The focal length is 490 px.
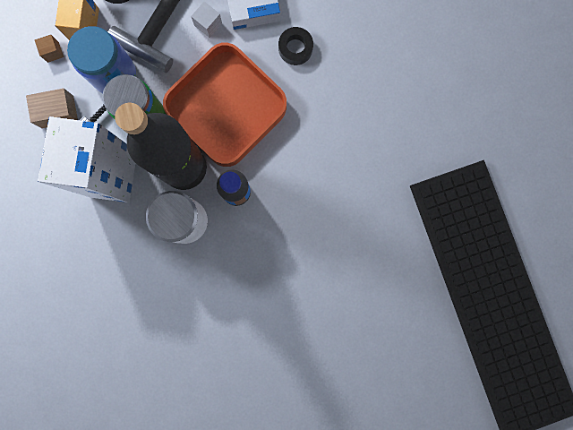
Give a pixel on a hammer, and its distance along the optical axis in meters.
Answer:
(149, 37), 0.803 meters

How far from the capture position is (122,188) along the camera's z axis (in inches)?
29.88

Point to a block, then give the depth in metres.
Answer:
[48,48], 0.793 metres

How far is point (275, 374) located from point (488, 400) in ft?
1.143

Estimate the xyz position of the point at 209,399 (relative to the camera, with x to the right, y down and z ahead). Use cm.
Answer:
(-12.4, 29.5, 78.2)

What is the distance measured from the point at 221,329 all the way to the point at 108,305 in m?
0.187

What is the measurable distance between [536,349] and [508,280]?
0.117m

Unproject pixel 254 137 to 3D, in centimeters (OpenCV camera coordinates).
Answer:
(-5.3, -12.9, 81.4)

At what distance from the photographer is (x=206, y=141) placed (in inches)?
31.95

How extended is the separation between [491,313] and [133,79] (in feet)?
2.160

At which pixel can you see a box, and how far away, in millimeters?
(86, 160), 629 millimeters

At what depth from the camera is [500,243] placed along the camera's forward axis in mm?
797

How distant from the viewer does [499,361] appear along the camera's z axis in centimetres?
78.1

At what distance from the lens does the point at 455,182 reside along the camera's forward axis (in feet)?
2.626

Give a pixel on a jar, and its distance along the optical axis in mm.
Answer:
(98, 56), 717 mm

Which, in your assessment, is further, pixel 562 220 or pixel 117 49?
pixel 562 220

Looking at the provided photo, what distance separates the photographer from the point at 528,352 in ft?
2.572

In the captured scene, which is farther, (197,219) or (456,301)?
(456,301)

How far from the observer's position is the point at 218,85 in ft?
2.689

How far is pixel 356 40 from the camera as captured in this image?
0.834 metres
